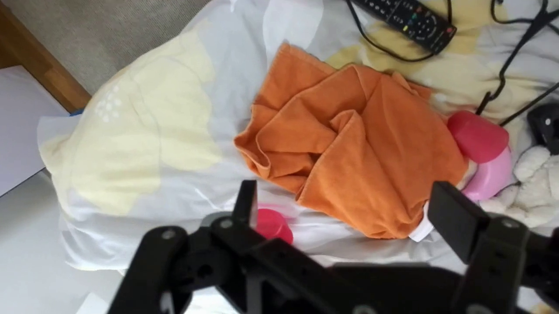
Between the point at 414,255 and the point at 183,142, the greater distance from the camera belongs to the point at 414,255.
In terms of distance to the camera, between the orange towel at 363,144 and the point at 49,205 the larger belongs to the point at 49,205.
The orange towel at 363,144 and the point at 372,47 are 16.3 cm apart.
